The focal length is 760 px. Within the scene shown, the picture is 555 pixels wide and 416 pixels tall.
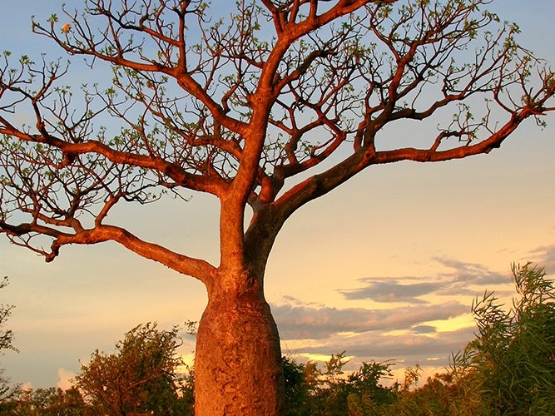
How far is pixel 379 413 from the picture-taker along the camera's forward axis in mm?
9310

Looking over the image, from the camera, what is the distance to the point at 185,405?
1546 cm

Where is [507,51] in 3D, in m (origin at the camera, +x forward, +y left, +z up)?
(11.61, -3.49, 2.38)

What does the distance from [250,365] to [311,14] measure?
13.4ft

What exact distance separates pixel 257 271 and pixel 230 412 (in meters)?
1.67

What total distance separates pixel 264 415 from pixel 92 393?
8621 millimetres

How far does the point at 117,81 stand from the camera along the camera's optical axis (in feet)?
37.0

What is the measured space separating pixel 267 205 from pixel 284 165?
1.39m

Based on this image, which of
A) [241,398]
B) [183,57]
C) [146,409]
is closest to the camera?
[241,398]

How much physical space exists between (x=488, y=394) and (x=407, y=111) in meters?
7.61

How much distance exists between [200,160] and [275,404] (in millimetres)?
4050

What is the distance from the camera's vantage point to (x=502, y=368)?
4.42 m

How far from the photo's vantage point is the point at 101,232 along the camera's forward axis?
34.2 feet

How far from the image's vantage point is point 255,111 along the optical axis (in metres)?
8.82

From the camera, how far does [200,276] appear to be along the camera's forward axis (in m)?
9.23

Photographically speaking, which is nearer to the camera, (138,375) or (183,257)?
(183,257)

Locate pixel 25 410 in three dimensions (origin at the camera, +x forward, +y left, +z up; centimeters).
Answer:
(1649, 552, -443)

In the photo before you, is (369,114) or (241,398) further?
(369,114)

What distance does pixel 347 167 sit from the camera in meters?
10.2

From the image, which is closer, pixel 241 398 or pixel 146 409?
pixel 241 398

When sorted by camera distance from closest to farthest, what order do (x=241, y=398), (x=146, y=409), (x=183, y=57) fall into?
(x=241, y=398) < (x=183, y=57) < (x=146, y=409)

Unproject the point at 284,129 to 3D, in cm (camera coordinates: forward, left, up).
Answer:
(1186, -10, 123)

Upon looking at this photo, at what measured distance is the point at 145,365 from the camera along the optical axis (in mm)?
16068
